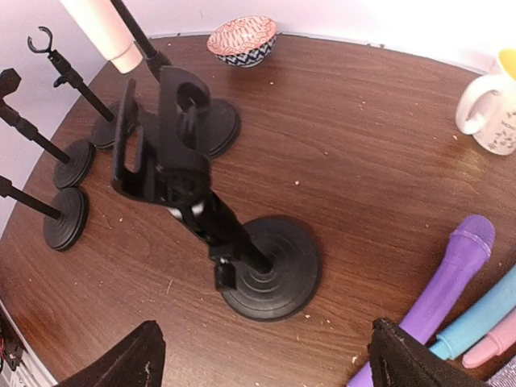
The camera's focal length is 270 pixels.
Of the cream microphone at column 97, row 18 and the mug at column 486, row 109, which do my fingertips lie closer to? -> The cream microphone
Exercise: find the lateral displacement from the fingertips to the stand at column 253, row 276. Roughly is fine. -> 1 cm to the left
Range to the stand at column 253, row 276? Roughly is fine. -> Approximately 27 cm
